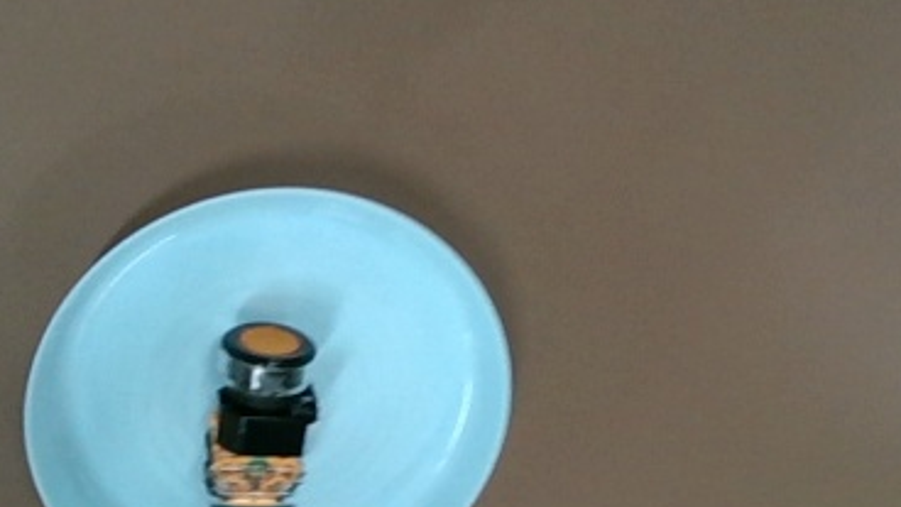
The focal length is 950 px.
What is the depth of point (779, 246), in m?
0.428
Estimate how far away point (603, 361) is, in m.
0.424
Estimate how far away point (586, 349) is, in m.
0.419
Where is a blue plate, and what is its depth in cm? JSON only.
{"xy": [412, 373], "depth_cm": 39.4}
